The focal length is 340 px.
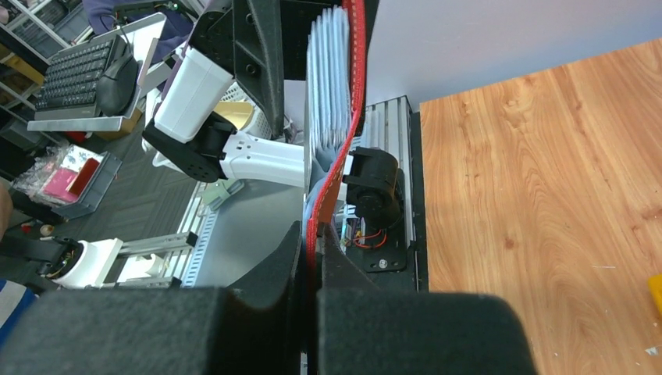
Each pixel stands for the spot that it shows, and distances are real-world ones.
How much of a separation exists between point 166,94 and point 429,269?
43.3 centimetres

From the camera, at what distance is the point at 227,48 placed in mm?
319

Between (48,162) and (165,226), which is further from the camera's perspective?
(48,162)

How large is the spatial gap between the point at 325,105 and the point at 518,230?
1.494 feet

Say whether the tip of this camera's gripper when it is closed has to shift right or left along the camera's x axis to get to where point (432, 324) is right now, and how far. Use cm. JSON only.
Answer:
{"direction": "right", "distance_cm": 1.6}

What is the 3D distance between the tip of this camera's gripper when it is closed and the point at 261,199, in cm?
63.6

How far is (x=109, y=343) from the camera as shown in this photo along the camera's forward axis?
0.03m

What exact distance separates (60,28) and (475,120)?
4406 millimetres

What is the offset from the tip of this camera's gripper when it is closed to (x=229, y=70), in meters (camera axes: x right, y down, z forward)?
(-0.096, -0.139, 0.198)

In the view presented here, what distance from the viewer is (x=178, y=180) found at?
8.846 feet

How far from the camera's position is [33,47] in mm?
3305

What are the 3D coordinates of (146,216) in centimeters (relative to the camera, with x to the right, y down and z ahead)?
(-141.3, 23.7, 260.1)

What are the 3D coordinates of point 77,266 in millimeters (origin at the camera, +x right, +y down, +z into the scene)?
(-606, 196, 805)

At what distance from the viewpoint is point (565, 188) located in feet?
1.57

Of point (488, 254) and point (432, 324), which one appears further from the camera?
point (488, 254)

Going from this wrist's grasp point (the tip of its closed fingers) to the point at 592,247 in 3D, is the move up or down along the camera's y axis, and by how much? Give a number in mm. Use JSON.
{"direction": "down", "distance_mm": 59}

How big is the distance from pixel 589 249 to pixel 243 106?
73.2 centimetres

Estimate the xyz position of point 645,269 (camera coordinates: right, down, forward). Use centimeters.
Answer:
(36.7, 9.7, 38.5)

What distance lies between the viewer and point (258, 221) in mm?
729

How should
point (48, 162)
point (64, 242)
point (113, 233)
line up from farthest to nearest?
point (48, 162), point (113, 233), point (64, 242)

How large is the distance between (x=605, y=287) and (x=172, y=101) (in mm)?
563

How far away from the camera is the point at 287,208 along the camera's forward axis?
71.2 cm

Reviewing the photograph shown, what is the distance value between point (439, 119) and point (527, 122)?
0.15m

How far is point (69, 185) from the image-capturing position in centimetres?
301.7

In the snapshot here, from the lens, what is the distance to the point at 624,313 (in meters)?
0.37

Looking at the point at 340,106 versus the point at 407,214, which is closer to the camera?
the point at 340,106

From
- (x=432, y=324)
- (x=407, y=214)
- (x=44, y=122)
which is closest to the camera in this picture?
(x=432, y=324)
